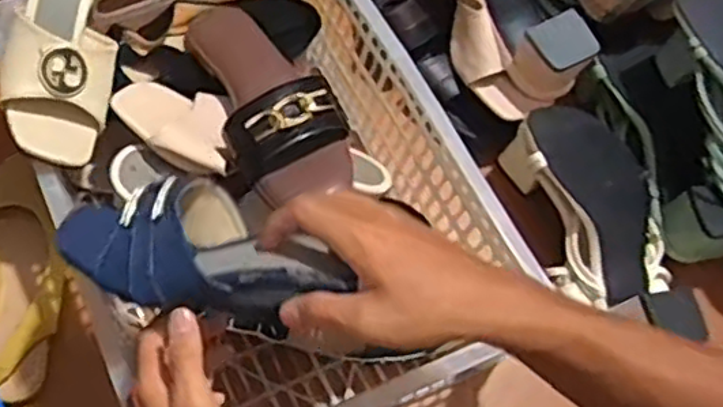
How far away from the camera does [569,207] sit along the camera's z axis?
0.695 metres

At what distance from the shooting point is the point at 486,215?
61.0cm

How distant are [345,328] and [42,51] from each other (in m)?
0.326

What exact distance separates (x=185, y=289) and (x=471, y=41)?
402 mm

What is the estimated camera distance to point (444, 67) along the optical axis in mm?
760

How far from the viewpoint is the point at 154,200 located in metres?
0.489

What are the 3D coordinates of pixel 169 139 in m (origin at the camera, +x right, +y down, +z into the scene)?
(-0.160, -0.053, 0.606)

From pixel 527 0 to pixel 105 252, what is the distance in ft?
1.522

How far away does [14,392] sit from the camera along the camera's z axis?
1.965 feet

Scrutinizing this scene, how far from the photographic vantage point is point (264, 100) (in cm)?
59.4

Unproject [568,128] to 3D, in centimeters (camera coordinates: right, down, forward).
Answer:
(17.1, -6.5, 70.6)

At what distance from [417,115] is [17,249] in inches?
14.89

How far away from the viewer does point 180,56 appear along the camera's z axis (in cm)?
68.0

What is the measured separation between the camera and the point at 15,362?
1.950 feet

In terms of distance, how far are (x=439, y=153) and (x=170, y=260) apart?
0.267m

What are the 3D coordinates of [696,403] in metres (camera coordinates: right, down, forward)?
(0.166, 0.103, 0.429)

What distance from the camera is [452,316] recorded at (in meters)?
0.428
